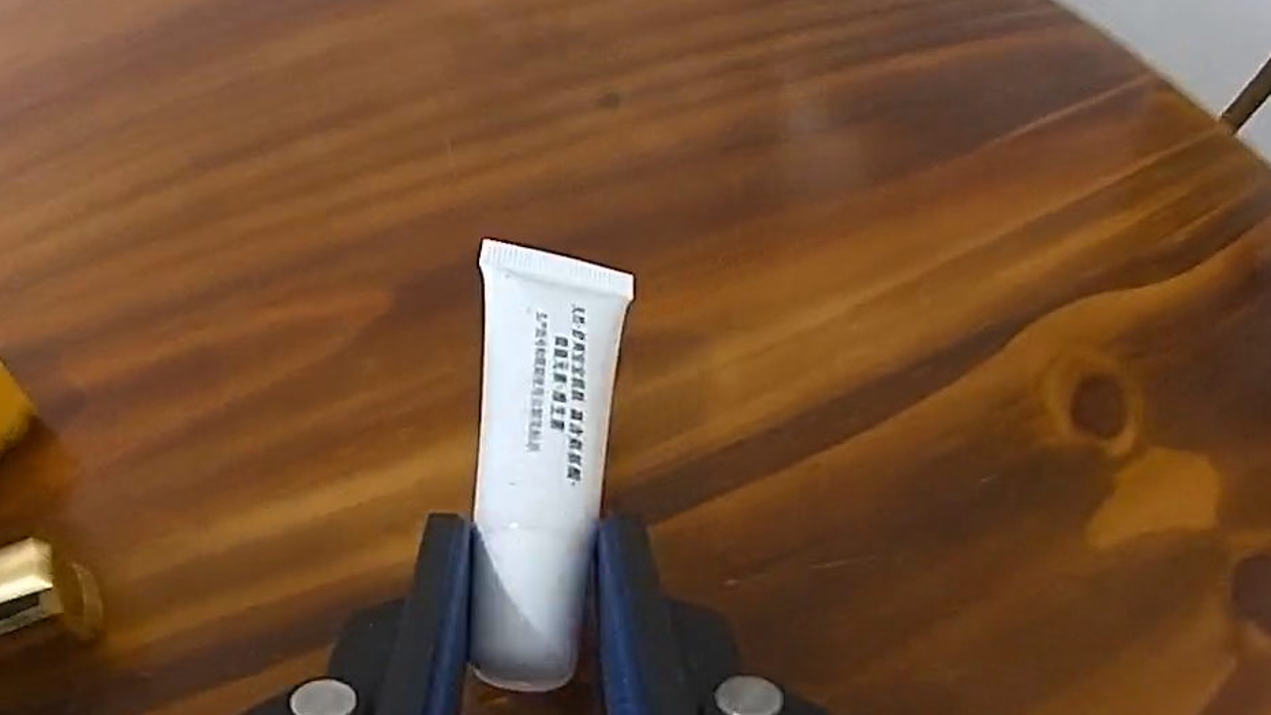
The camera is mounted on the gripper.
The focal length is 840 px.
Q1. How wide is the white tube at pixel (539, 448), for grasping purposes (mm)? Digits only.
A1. 19

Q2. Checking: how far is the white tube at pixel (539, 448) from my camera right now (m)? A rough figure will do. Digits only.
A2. 0.12

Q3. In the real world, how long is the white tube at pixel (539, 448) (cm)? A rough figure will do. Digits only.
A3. 7

